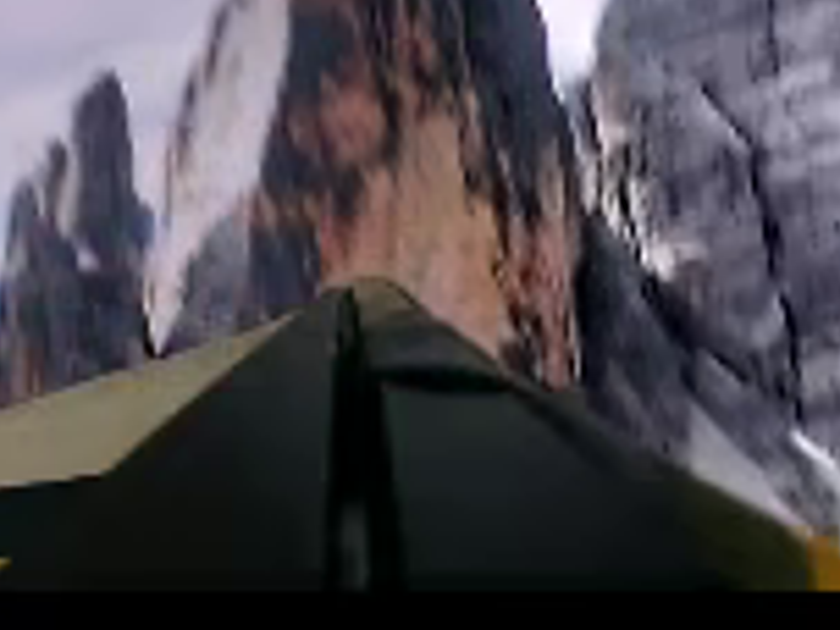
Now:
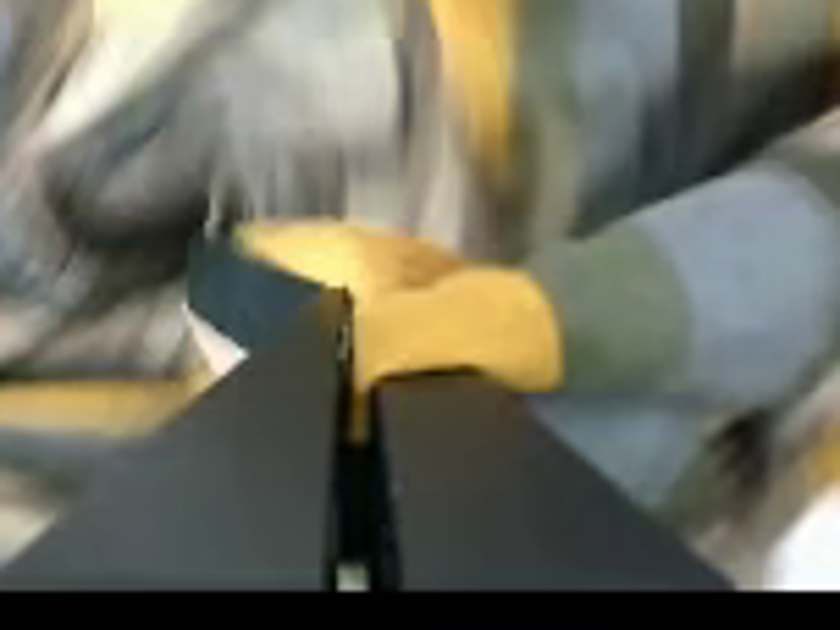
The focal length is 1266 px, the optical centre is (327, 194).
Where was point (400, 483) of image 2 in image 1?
on the gripper
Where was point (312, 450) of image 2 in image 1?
on the gripper
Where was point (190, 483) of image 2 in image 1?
on the gripper
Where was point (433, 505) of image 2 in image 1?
on the gripper
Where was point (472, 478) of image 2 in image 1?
on the gripper
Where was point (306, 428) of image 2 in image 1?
on the gripper
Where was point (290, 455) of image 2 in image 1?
on the gripper
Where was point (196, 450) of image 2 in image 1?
on the gripper
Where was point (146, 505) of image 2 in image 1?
on the gripper
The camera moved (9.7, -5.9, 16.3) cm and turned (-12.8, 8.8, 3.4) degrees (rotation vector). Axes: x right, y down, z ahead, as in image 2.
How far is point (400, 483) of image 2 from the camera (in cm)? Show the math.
Same point in image 1: it moves with the camera, so can't triangulate
Depth: about 11.2 cm
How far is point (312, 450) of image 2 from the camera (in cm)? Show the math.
Same point in image 1: it moves with the camera, so can't triangulate
Depth: about 11.8 cm
